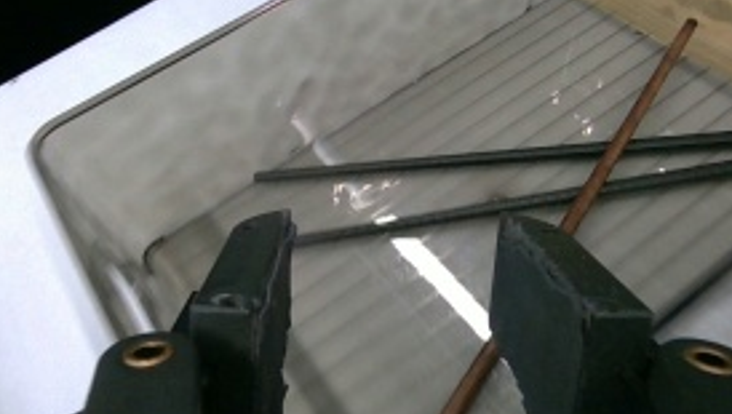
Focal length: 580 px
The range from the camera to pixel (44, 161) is 17.0 cm.
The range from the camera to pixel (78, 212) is 17.6 cm.
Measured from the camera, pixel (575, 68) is 26.5 cm away.
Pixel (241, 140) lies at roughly 23.2 cm from the camera.
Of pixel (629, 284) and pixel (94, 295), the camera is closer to pixel (94, 295).
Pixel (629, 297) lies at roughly 7.3 cm from the camera.
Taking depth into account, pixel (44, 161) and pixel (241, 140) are 7.9 cm apart.
